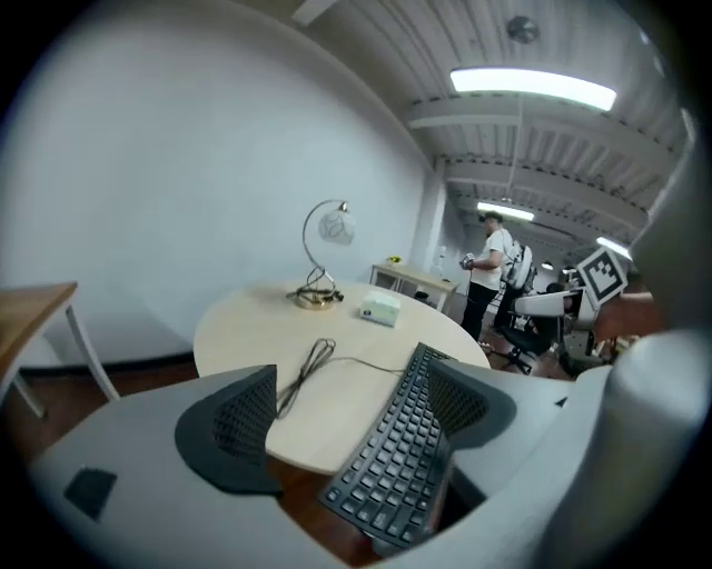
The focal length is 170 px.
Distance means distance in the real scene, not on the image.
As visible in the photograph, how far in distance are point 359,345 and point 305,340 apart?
0.467ft

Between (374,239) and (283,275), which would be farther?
(374,239)

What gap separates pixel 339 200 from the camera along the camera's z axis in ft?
5.10

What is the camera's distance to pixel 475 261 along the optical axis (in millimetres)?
1516

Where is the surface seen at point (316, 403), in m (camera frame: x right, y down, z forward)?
(-0.060, 0.197, 0.233)

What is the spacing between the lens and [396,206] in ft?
7.73

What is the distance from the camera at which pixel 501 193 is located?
124.90 inches

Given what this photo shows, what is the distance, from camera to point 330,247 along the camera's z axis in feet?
5.51

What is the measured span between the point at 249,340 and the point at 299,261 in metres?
1.18

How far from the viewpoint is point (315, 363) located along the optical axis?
0.32m

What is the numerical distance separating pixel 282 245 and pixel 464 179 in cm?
379.8

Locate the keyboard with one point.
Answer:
[406, 456]

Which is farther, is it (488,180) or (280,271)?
(488,180)

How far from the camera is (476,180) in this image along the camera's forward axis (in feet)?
8.83

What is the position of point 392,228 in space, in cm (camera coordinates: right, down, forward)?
(57.8, -82.0, 243.5)

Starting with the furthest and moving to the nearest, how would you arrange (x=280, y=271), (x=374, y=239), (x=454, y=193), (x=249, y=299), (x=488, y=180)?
(x=454, y=193) > (x=488, y=180) > (x=374, y=239) > (x=280, y=271) > (x=249, y=299)

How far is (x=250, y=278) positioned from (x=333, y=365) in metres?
1.13

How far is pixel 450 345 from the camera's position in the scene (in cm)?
50.3
